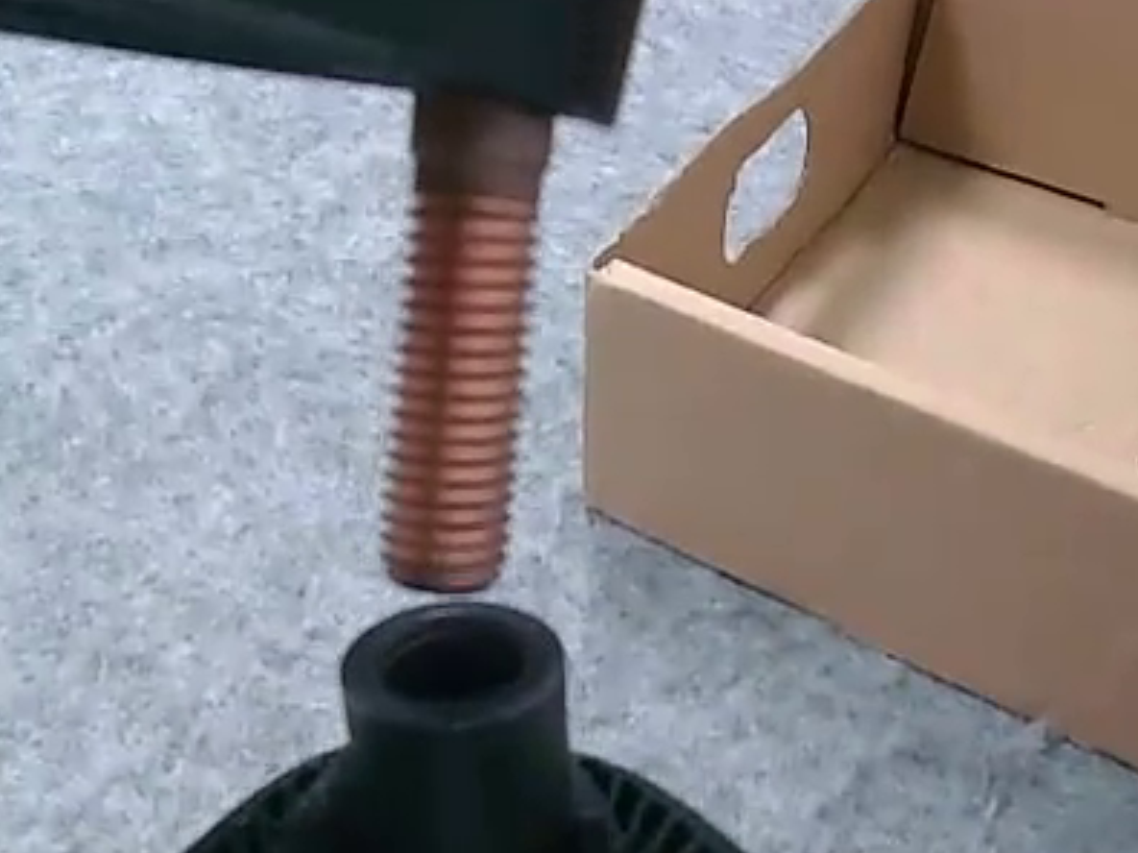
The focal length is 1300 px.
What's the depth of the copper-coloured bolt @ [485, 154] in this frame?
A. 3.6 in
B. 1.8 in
A
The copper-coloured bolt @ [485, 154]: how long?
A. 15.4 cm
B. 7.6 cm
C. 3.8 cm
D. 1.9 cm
C
